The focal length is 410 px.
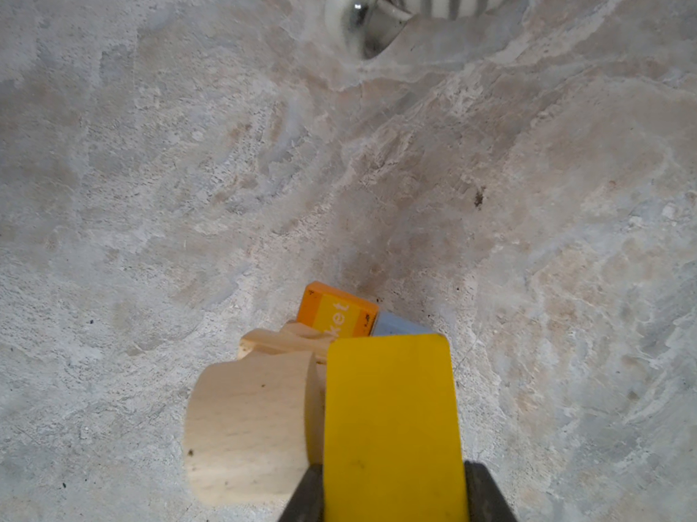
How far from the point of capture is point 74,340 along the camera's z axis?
0.246 metres

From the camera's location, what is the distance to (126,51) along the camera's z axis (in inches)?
8.85

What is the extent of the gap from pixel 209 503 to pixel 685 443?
230mm

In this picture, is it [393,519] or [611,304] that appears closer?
[393,519]

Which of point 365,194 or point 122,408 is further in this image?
point 122,408

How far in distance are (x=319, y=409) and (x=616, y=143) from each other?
18.4 cm

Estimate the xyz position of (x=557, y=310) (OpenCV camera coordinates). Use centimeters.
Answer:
(10.8, 2.4, 20.1)

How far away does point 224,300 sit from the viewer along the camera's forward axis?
0.754 feet

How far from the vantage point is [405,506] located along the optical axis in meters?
0.082

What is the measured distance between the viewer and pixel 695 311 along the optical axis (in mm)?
190

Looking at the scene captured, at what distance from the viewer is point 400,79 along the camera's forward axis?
0.666 ft

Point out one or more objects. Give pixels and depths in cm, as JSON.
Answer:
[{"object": "yellow block", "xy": [393, 416], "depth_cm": 9.1}]

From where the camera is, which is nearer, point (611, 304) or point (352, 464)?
point (352, 464)

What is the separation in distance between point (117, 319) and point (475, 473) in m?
0.217

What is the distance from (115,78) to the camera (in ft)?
0.745

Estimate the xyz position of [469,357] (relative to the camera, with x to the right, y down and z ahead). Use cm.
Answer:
(6.4, 4.8, 21.1)

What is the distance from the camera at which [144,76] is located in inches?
8.84

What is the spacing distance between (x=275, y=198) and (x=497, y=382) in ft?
0.482
